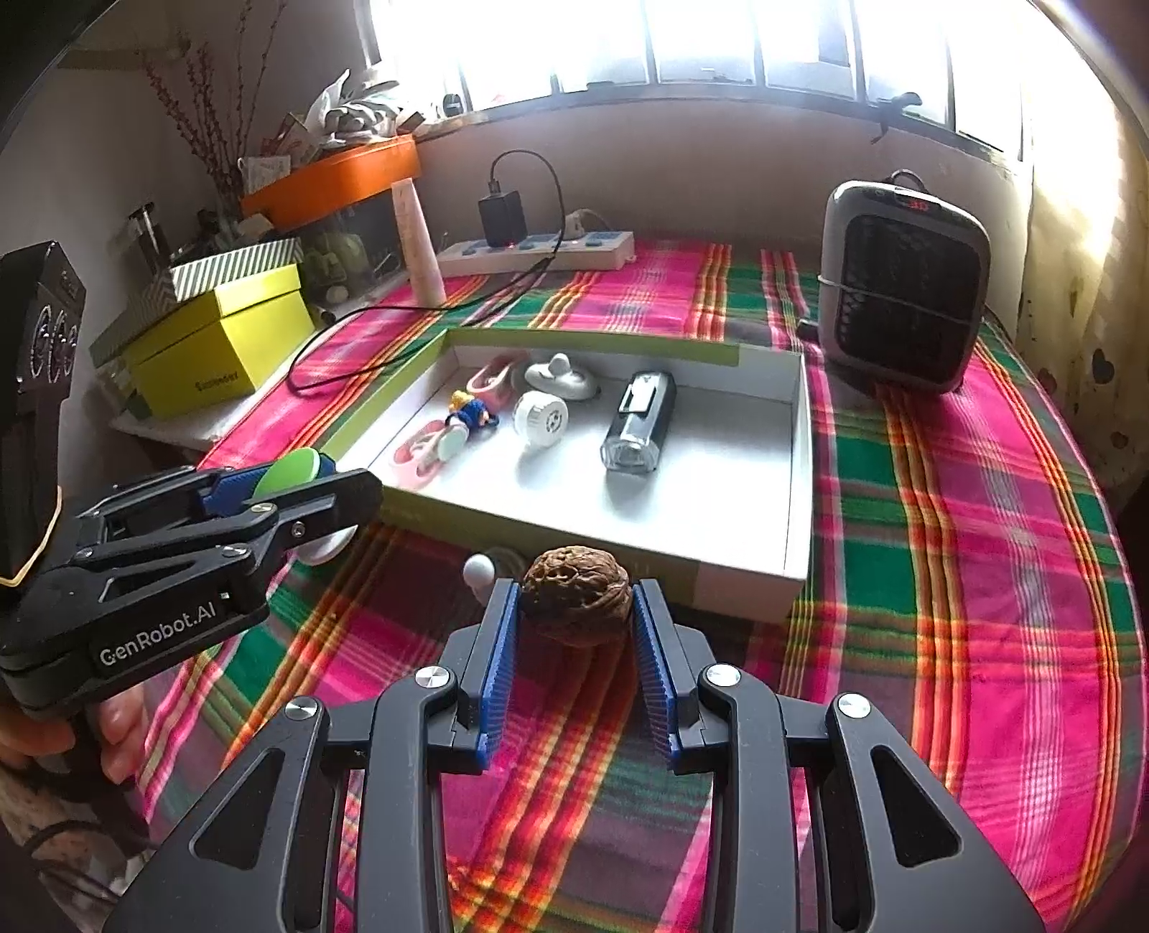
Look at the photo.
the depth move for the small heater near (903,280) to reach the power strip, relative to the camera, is farther
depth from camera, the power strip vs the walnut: farther
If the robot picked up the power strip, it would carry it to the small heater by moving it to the right in the frame.
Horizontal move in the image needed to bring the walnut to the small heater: right.
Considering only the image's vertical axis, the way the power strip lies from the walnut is up.
